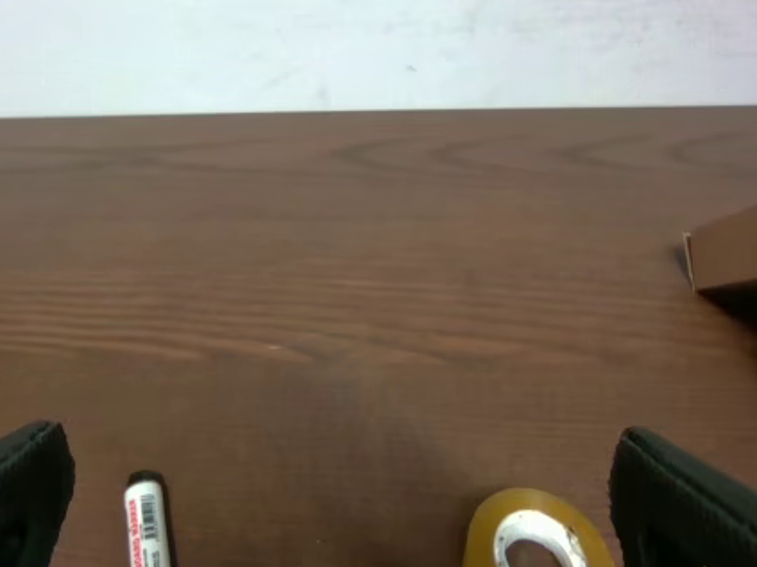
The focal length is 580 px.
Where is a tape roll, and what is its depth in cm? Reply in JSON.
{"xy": [523, 516], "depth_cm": 23.1}
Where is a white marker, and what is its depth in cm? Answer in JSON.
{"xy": [145, 492], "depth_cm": 25.4}
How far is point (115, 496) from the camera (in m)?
0.268
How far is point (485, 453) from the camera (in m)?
0.276
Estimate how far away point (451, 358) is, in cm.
32.6
